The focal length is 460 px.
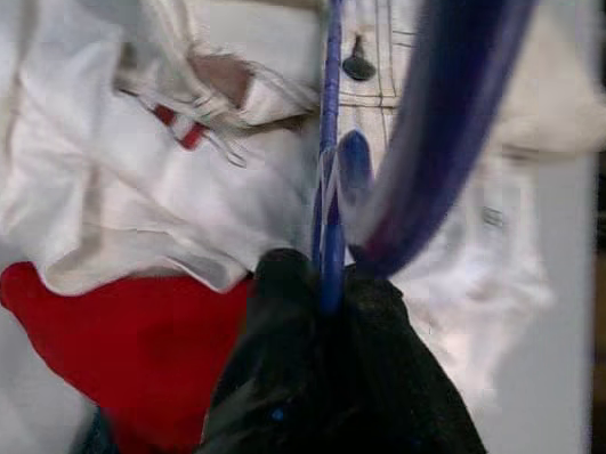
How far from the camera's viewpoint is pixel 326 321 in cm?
7.7

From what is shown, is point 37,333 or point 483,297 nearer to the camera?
point 37,333

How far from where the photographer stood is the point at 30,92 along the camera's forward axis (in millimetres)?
217

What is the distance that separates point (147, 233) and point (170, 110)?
0.066 meters

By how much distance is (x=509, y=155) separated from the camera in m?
0.325

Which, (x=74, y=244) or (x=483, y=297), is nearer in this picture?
(x=74, y=244)

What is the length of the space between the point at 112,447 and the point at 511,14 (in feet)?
0.836

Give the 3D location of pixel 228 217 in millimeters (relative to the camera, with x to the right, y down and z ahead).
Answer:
(-41, -5, 256)

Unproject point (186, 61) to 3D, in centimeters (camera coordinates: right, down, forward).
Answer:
(-5.8, -8.2, 22.8)

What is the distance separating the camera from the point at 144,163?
0.237 metres

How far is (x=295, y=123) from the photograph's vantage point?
0.273 meters

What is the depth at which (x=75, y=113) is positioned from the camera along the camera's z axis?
22.3 cm

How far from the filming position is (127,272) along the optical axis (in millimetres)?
234

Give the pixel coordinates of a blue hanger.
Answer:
(331, 142)

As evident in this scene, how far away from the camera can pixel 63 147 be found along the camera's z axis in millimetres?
226

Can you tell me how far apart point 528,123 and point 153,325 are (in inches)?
10.62
